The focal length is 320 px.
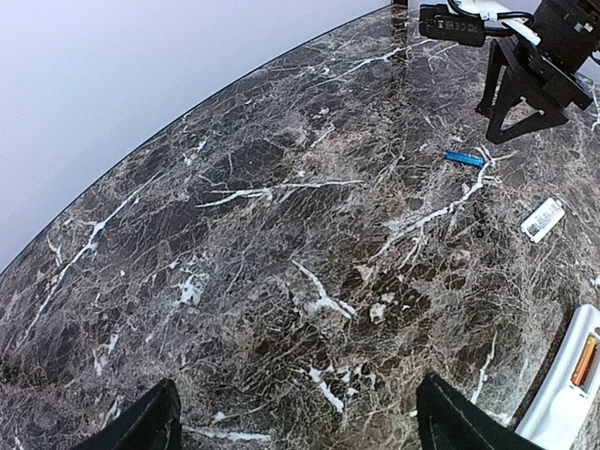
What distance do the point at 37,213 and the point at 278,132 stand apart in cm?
36.2

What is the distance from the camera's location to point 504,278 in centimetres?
22.8

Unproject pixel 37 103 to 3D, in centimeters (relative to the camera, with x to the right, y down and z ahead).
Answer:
(-32.0, -15.4, 29.6)

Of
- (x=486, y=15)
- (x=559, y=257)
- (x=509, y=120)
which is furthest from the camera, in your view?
(x=509, y=120)

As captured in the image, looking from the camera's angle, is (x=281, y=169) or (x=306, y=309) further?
(x=281, y=169)

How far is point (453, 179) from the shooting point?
0.963ft

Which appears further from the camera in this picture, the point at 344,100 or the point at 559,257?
the point at 344,100

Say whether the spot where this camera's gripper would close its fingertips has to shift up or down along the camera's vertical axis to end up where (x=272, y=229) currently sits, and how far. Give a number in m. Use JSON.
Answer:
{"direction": "up", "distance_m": 0.051}

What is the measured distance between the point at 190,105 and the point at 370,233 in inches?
13.99

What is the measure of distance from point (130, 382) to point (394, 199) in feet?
0.948

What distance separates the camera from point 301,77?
17.34 inches

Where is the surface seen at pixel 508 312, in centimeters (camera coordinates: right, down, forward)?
(17.4, 6.9, 21.2)

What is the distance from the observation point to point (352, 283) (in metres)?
0.252

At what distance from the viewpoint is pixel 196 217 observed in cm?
31.7

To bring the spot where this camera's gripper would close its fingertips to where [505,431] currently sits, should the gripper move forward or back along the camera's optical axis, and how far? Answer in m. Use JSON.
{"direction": "back", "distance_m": 0.040}

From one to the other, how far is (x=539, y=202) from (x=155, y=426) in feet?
1.168

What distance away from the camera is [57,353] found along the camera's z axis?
0.820 ft

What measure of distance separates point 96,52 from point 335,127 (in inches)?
12.74

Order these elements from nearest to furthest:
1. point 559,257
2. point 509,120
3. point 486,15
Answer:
point 486,15 < point 559,257 < point 509,120

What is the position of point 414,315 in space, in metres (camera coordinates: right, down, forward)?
(0.094, 0.068, 0.228)

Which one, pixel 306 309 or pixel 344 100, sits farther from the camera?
pixel 344 100

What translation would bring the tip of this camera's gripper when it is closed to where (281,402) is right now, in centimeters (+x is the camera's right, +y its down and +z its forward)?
(-1.0, 7.3, 11.5)

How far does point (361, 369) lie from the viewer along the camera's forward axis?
21.2 centimetres

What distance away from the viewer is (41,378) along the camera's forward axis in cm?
23.6

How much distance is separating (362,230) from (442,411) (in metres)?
0.213

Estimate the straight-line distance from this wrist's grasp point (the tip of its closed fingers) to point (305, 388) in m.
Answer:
0.135

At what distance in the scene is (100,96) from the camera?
0.355 metres
